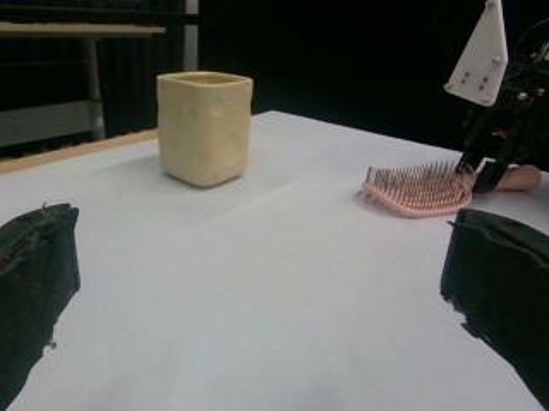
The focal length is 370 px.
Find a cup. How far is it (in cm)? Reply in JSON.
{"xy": [203, 98], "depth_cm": 35.5}
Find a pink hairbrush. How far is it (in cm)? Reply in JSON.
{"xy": [426, 190], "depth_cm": 39.2}
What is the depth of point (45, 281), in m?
0.08
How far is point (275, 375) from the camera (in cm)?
19.7
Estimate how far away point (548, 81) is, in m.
0.33
